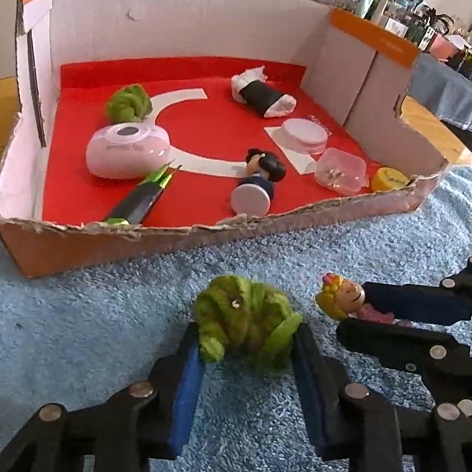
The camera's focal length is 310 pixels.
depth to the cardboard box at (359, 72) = 25 cm
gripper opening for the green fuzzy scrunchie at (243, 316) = 4 cm
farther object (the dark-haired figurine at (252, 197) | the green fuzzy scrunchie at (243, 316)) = the dark-haired figurine
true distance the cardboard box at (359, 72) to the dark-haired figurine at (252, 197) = 20 cm
